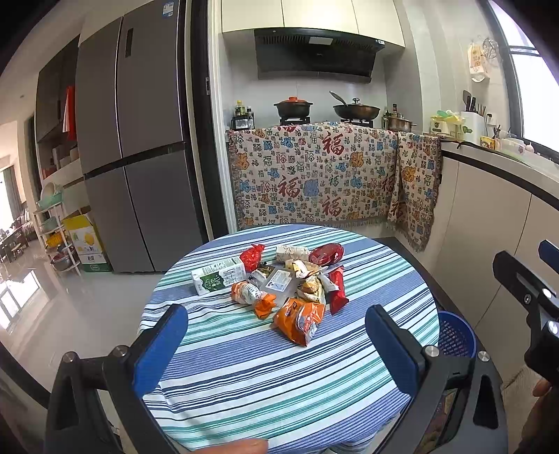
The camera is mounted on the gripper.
more distant: the point at column 445, row 292 or the point at column 132, row 261: The point at column 132, row 261
real distance the point at column 132, row 261 to the point at column 358, row 87: 85 inches
the point at column 358, row 87 depth from viewpoint: 53 inches
measured depth of the point at column 196, row 127: 35 inches
